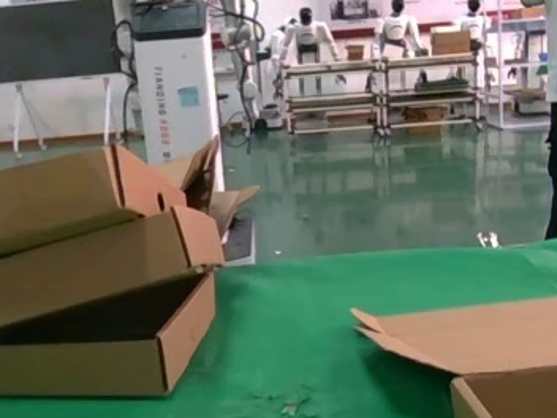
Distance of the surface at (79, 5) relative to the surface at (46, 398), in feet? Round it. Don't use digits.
twenty-one feet
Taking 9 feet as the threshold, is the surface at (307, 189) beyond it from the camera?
yes
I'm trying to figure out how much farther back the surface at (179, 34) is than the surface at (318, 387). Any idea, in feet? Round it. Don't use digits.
seven feet
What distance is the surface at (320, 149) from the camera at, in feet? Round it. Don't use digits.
eighteen feet
